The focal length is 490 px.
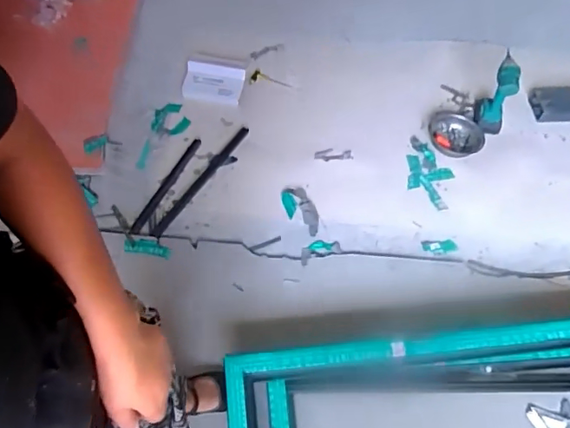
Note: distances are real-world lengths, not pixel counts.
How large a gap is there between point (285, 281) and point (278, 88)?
729mm

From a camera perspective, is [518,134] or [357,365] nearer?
[357,365]

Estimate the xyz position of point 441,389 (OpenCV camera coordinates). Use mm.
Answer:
(409, 458, 1381)

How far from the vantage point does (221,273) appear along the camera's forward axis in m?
1.499

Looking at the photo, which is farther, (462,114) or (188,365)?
(462,114)

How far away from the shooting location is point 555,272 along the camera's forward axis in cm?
156.2

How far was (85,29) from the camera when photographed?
196.1 cm

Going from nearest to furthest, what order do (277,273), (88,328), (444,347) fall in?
(88,328) → (444,347) → (277,273)

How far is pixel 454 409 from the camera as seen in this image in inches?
53.84

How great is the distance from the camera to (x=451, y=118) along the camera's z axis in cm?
176.2

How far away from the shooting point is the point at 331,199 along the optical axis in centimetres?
161.7

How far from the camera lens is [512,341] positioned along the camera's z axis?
1.309 meters

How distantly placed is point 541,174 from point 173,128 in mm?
1269

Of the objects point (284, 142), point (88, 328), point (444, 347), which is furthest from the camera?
point (284, 142)

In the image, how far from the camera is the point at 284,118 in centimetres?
173.2

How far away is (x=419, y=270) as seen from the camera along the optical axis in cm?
154.0

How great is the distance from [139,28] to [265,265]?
1222mm

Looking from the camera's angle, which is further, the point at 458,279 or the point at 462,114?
the point at 462,114

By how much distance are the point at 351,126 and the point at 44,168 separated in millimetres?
1439

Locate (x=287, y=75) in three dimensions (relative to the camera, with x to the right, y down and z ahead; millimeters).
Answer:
(8, -525, 1822)

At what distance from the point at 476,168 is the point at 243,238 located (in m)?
0.824

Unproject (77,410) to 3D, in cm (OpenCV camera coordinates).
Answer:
(-17.0, 15.9, 40.6)

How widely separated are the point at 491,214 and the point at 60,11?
1805mm
